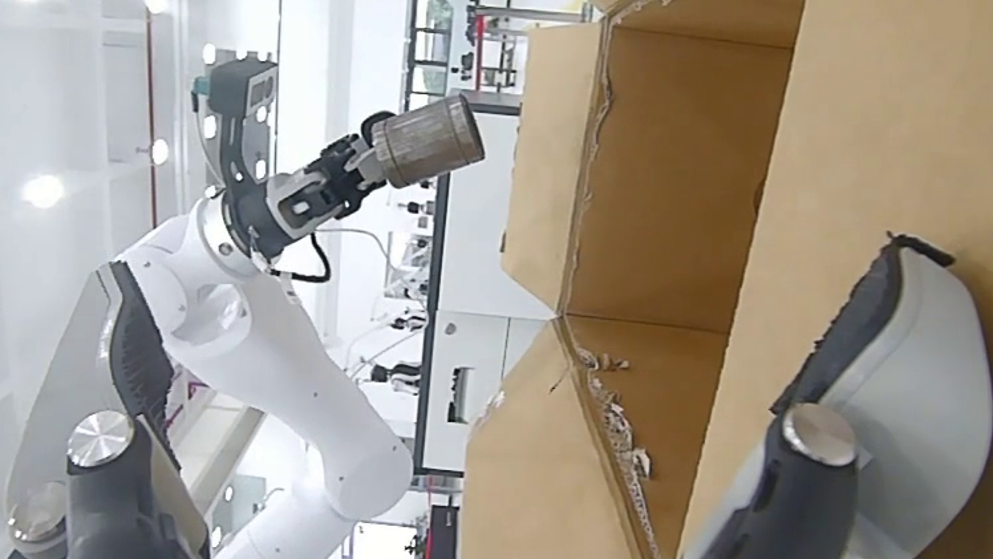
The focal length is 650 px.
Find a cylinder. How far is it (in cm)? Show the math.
Pixel: (436, 137)
Opposite edges: (380, 160), (475, 123)
Apparent size = √((475 - 380)² + (160 - 123)²) = 102 px
Actual size ≈ 7.4 cm
Depth = focal length · actual size / apparent size = 650 · 7.4 / 102 = 47.2 cm
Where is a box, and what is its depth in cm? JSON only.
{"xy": [955, 44], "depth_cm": 10.6}
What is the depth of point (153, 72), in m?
5.289
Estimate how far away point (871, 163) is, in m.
0.124
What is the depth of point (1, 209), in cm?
408.9
